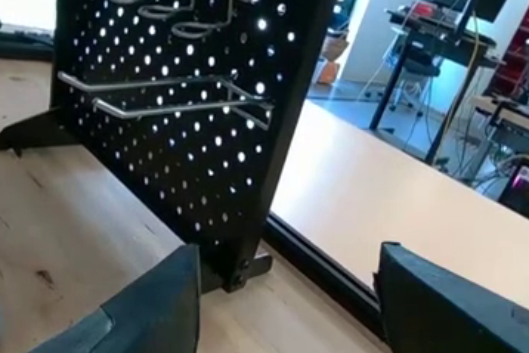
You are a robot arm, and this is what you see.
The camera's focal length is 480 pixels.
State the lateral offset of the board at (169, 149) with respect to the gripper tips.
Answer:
Left by 7.5 cm
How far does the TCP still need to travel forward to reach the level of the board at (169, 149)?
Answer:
27.3 cm
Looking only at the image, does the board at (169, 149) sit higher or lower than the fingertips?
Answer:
Higher
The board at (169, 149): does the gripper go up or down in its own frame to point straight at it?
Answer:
Down
